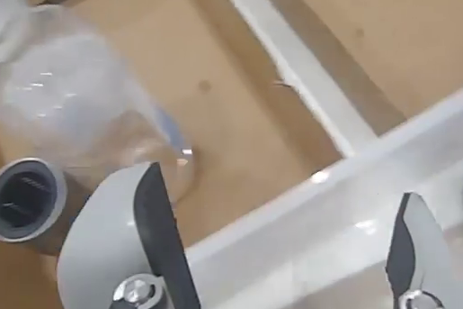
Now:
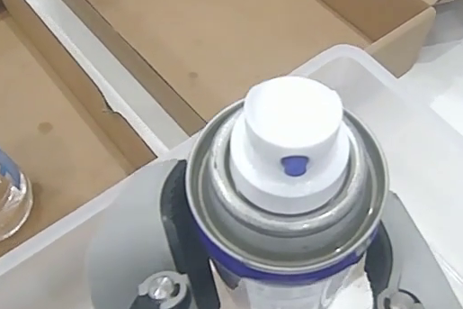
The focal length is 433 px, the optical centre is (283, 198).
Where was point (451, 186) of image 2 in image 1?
out of view
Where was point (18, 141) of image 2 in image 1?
[177, 101]
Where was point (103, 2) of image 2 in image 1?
out of view
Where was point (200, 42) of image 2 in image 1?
out of view
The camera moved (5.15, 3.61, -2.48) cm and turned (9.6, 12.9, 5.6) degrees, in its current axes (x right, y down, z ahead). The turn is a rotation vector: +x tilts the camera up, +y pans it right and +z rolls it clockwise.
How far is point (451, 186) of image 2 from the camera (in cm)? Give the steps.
Same point in image 1: out of view, so can't triangulate
Estimated depth ~ 27.5 cm
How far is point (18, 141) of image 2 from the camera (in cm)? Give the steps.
Same point in image 1: (177, 101)
Lens distortion: too large to triangulate
Estimated depth ~ 33.5 cm
